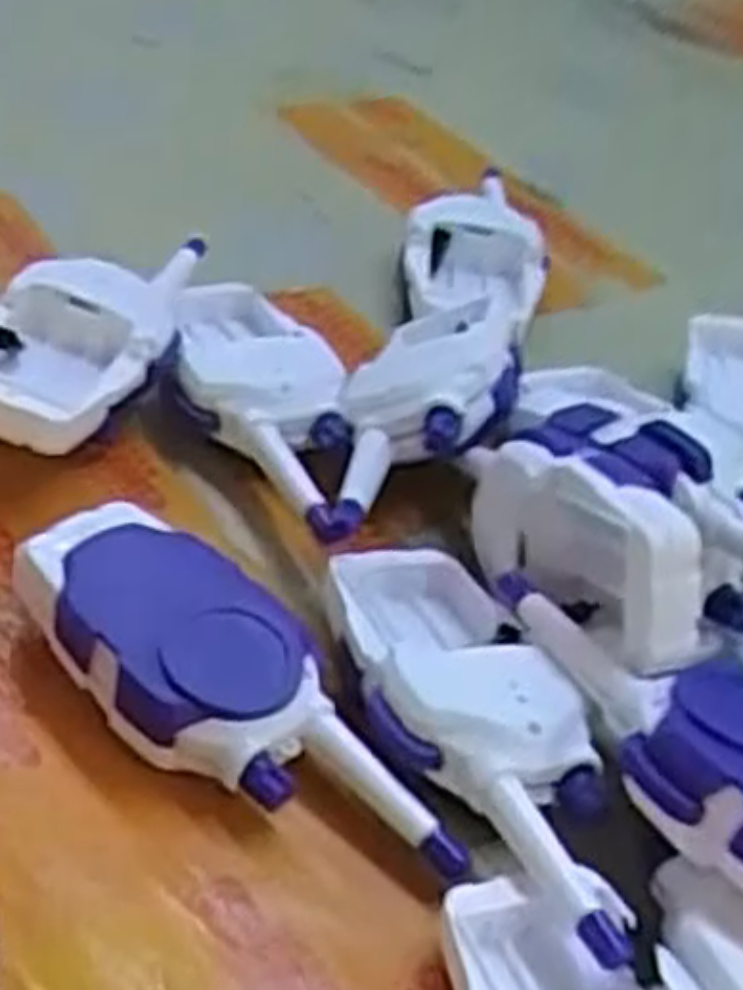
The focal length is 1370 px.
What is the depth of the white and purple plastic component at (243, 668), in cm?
42.5
